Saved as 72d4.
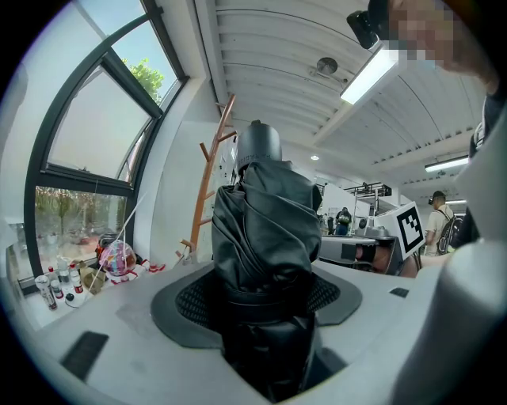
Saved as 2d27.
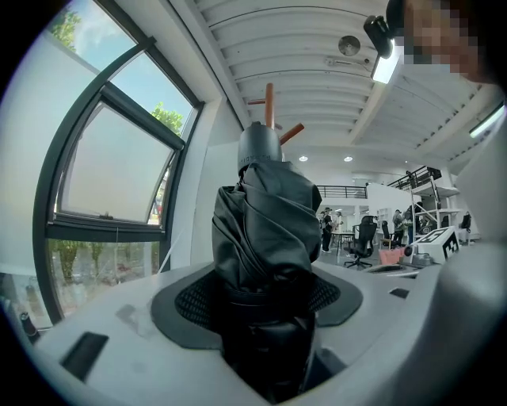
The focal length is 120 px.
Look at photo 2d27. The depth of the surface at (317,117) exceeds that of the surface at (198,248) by 30.1 in.
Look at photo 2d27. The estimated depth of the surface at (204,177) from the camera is 35.1 in.
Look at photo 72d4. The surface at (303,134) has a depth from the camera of 87.3 in.
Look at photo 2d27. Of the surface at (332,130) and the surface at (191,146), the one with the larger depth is the surface at (332,130).
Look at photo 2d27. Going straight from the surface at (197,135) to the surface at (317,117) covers 70.5 in.
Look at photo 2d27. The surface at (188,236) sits 32.4 in from the camera.
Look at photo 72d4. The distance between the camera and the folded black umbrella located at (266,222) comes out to 3.0 in.
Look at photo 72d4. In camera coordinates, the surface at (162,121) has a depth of 36.1 in.
